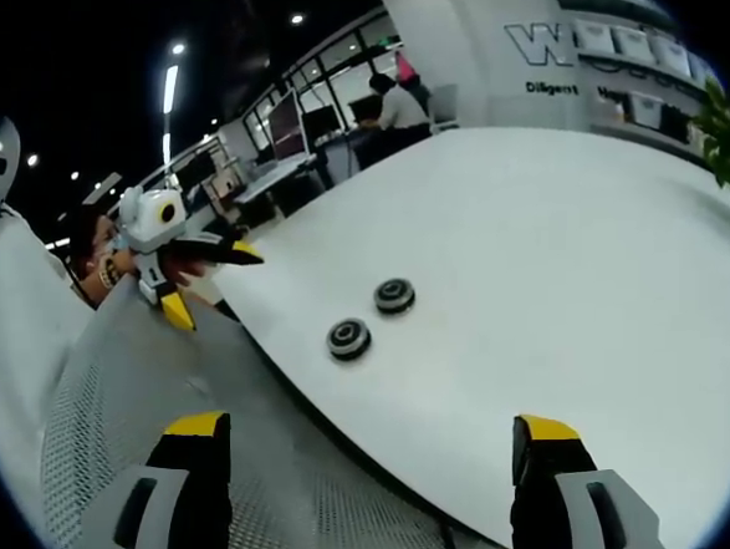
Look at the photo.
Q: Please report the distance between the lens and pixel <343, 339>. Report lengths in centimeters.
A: Its depth is about 24.0 cm.
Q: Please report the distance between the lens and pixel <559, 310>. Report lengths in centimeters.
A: Its depth is about 19.3 cm.
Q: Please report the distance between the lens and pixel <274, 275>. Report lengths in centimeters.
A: Its depth is about 44.3 cm.
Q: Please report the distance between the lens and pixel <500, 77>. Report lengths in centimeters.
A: Its depth is about 160.8 cm.
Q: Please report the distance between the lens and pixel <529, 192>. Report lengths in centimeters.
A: Its depth is about 38.0 cm.
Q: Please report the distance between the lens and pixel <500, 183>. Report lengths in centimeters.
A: Its depth is about 44.0 cm.
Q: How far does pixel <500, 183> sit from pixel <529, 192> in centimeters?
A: 7.2 cm or so.
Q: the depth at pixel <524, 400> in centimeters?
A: About 14.9 cm.
